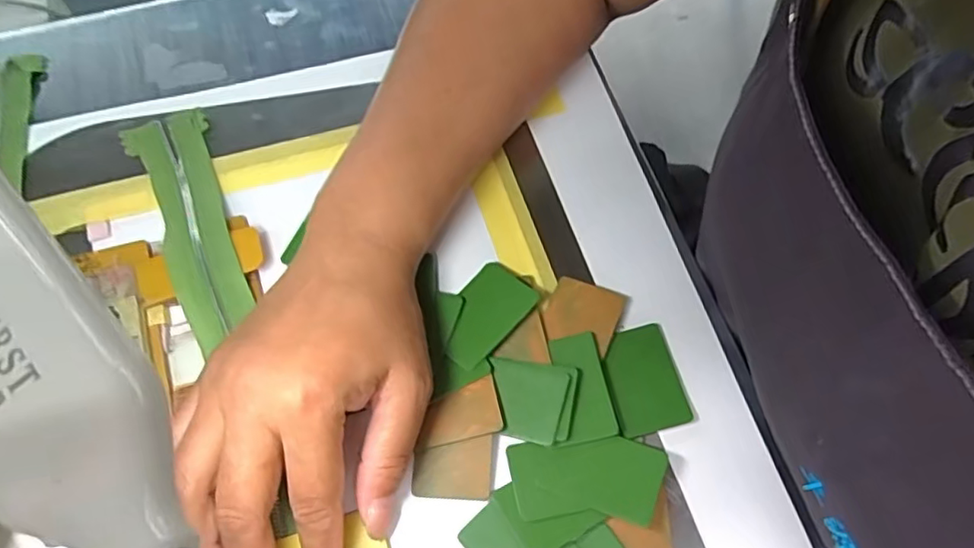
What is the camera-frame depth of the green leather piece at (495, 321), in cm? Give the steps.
Edge pixels: (523, 278), (450, 357)
True size parallel to the image plane ≈ 5.3 cm
Size in pixels = sqrt((523 - 450)^2 + (357 - 278)^2) = 108 px
Focal length ≈ 600 px
Depth = focal length * true size / size in pixels = 600 * 5.3 / 108 = 29.4 cm
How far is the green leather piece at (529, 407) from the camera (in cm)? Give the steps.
Edge pixels: (535, 362), (535, 443)
True size parallel to the image plane ≈ 3.8 cm
Size in pixels = 443 - 362 = 81 px
Depth = focal length * true size / size in pixels = 600 * 3.8 / 81 = 28.1 cm
